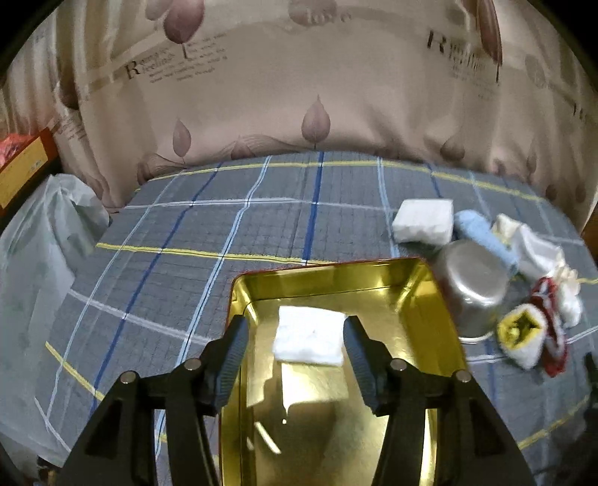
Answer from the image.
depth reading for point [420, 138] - 34.2 centimeters
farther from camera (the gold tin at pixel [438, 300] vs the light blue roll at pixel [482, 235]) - the light blue roll
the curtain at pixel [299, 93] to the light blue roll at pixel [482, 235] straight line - 36.3 centimeters
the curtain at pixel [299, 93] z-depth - 32.6 centimeters
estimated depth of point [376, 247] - 26.5 centimeters
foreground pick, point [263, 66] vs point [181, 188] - point [263, 66]
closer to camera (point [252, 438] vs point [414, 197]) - point [252, 438]
